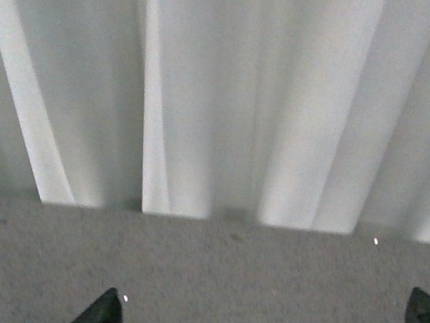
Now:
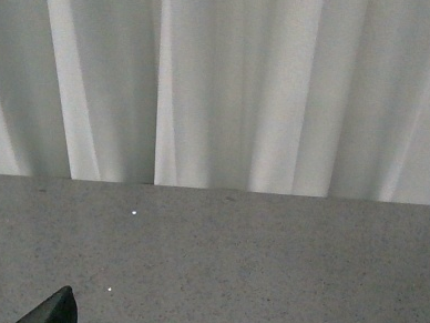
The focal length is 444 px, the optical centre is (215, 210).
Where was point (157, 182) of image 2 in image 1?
[146, 211]
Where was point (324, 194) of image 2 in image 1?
[350, 231]
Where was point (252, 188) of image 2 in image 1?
[262, 220]
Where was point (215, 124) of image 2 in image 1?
[219, 149]
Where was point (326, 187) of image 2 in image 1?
[355, 224]
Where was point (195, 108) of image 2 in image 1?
[193, 133]
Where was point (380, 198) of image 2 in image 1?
[420, 238]
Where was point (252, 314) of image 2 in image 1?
out of view
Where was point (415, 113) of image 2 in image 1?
out of view
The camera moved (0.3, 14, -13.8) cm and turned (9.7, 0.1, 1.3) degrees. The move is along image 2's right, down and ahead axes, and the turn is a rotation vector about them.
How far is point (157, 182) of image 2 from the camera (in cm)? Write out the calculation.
Match in image 1: (146, 211)
Lens distortion: small
Corrected for the turn = (146, 211) rotated by (-9.7, -0.1, -1.3) degrees = (145, 289)
Parallax in y = 289 - 182 = 107 px
Pixels from centre = 289 - 210 = 79 px
Depth = (focal length * move down - pixels from centre * move ahead) / parallax = (444 * 14 - 79 * (-13.8)) / 107 = (6216 - (-1090.2)) / 107 = 7306.2 / 107 = 68.3 cm
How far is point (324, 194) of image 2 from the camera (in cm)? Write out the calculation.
Match in image 1: (350, 231)
Lens distortion: small
Corrected for the turn = (350, 231) rotated by (-9.7, -0.1, -1.3) degrees = (353, 304)
Parallax in y = 304 - 194 = 110 px
Pixels from centre = 304 - 210 = 94 px
Depth = (focal length * move down - pixels from centre * move ahead) / parallax = (444 * 14 - 94 * (-13.8)) / 110 = (6216 - (-1297.2)) / 110 = 7513.2 / 110 = 68.3 cm
